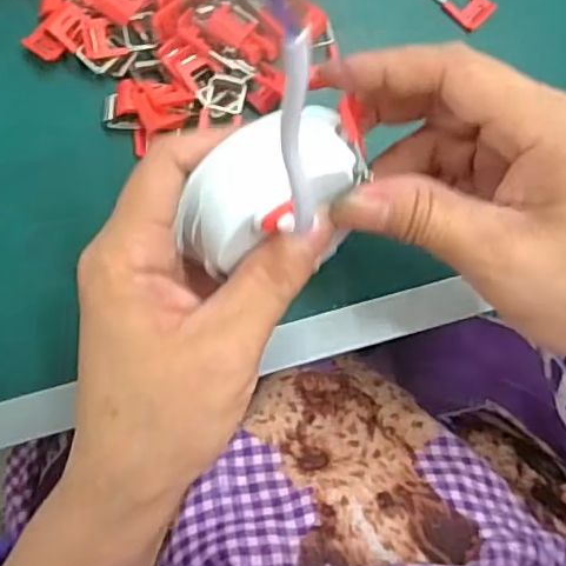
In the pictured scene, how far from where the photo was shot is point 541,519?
35.6 cm

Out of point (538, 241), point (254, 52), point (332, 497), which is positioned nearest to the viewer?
point (538, 241)

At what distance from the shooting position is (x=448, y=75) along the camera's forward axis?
202 millimetres

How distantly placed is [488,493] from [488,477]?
0.01 m

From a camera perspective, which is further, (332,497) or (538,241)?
(332,497)

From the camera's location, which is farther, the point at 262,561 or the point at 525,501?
the point at 525,501

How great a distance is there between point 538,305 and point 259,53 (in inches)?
6.63

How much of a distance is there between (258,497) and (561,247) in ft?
0.64

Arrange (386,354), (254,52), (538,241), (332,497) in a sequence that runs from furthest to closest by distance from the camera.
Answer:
(386,354), (332,497), (254,52), (538,241)

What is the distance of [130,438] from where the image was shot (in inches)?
8.02

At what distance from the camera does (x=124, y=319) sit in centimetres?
20.3

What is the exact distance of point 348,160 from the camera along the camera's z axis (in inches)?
8.53

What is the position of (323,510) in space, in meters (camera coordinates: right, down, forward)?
(0.017, 0.098, 0.321)

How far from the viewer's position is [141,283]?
8.04 inches

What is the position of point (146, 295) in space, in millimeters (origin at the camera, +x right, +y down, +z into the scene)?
(-42, 3, 205)

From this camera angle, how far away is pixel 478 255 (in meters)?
0.21

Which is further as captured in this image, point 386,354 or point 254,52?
point 386,354

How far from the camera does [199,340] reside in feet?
0.67

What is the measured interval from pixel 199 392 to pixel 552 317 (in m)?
0.10

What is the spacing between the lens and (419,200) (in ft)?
0.70

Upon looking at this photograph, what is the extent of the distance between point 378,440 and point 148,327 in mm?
187

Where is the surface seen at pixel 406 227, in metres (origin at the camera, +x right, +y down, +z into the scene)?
(0.039, -0.019, 0.215)

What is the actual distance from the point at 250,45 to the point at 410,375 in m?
0.23
